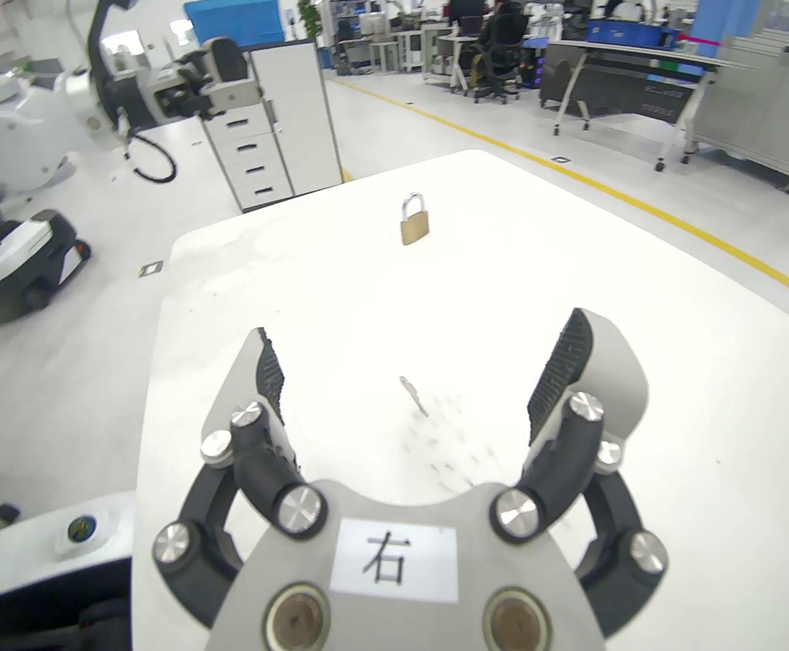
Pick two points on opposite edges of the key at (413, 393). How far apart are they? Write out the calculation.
Actual size ≈ 3.9 cm
Endpoints: (401, 376), (428, 414)
Apparent size = sqrt((428 - 401)^2 + (414 - 376)^2) = 47 px
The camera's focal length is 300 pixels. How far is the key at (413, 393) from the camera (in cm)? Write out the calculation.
Distance = focal length * actual size / apparent size = 300 * 3.9 / 47 = 24.9 cm
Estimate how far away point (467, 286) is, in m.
0.329
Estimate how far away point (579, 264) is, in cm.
33.7
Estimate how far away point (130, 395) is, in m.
1.149
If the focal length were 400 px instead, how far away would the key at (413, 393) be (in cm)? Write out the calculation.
Distance = focal length * actual size / apparent size = 400 * 3.9 / 47 = 33.2 cm
